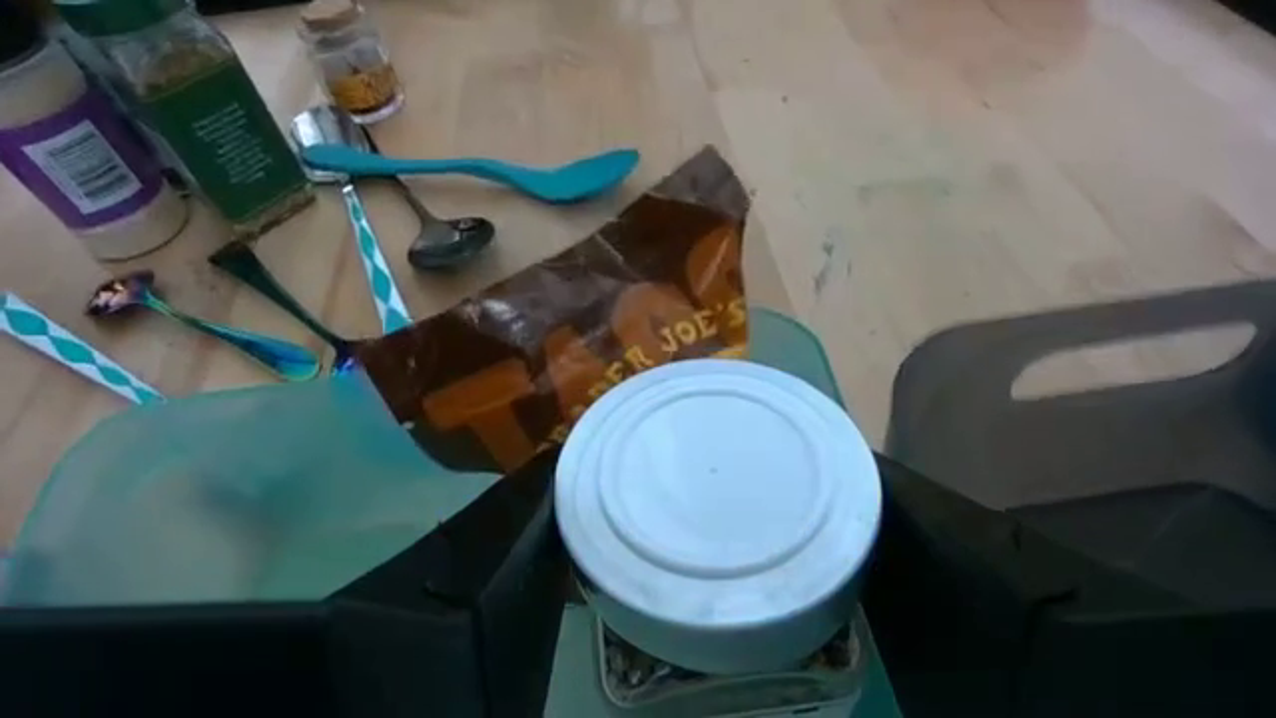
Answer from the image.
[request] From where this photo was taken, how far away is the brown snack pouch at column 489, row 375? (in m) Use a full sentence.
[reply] The brown snack pouch at column 489, row 375 is at a depth of 0.112 metres.
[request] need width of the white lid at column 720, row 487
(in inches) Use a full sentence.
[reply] The width of the white lid at column 720, row 487 is 1.6 inches.
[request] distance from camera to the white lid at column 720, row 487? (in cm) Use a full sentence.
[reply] In this image, the depth of the white lid at column 720, row 487 is roughly 8.4 centimetres.
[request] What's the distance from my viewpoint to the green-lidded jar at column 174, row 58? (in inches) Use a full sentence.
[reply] The camera sees the green-lidded jar at column 174, row 58 at a depth of 9.8 inches.
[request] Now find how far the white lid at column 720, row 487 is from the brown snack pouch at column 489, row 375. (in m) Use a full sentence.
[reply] In the real scene, the brown snack pouch at column 489, row 375 and the white lid at column 720, row 487 are separated by 0.048 metres, point to point.
